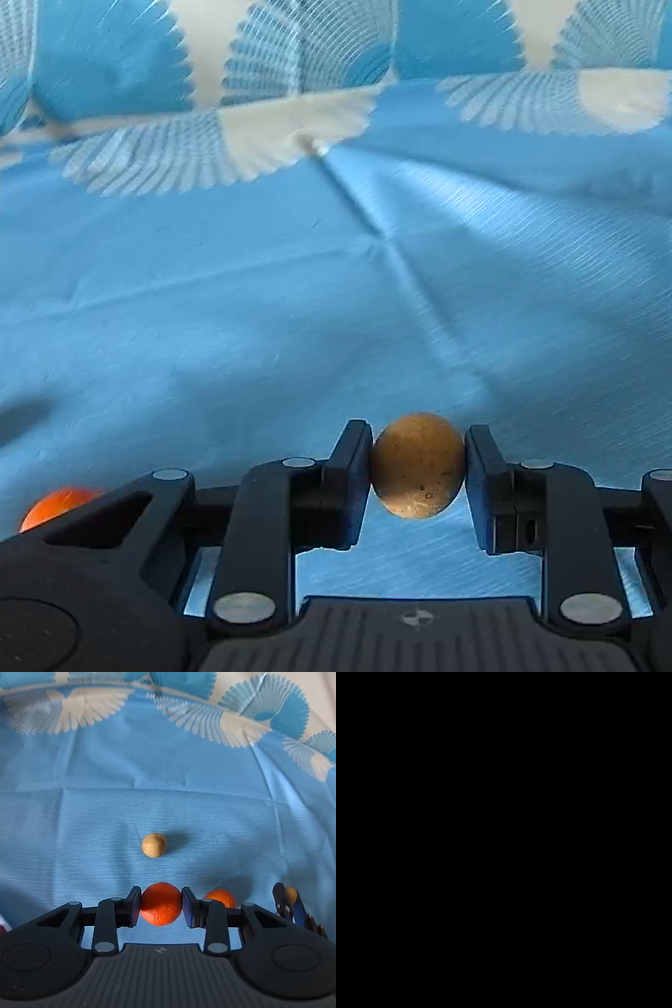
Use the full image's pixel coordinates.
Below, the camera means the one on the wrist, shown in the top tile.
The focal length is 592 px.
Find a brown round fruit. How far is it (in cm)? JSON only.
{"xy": [418, 465], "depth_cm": 12.3}
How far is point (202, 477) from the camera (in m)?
0.17
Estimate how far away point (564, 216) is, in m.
0.29
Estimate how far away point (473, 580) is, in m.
0.14
